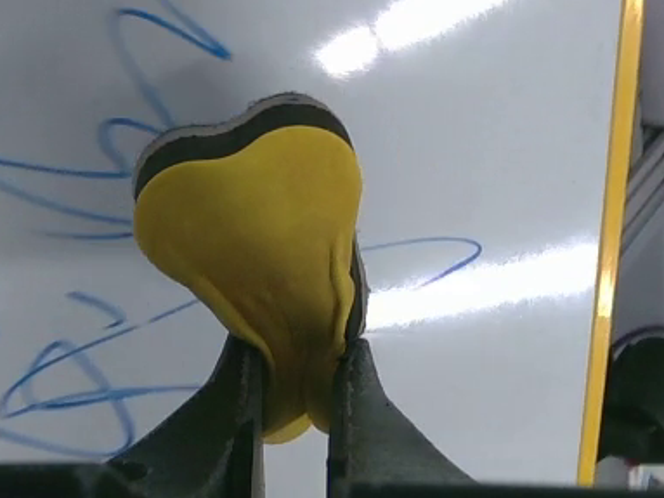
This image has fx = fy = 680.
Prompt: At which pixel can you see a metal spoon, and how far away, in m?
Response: Not found.

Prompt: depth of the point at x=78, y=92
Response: 0.162 m.

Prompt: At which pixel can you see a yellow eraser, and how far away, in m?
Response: x=252, y=221, 0.112 m

